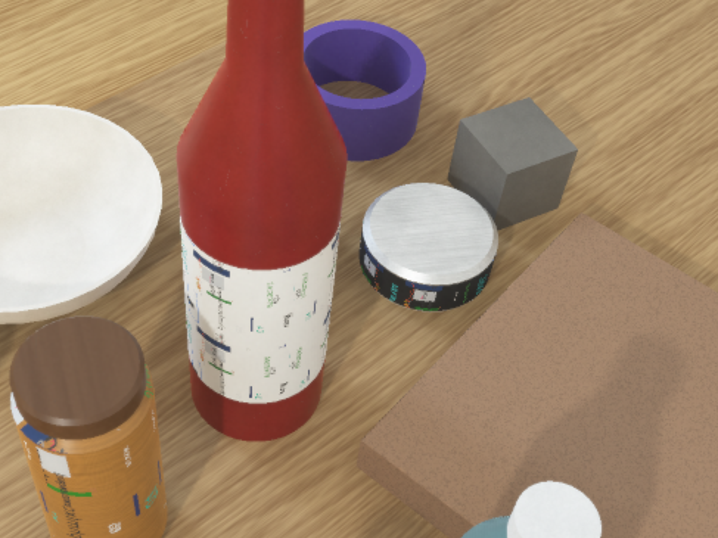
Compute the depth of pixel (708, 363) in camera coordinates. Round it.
0.61 metres
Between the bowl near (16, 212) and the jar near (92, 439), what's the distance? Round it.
0.28 metres
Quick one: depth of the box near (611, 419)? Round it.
0.58 metres
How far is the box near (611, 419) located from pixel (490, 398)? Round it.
0.07 metres
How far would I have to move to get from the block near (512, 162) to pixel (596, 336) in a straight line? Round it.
0.13 metres
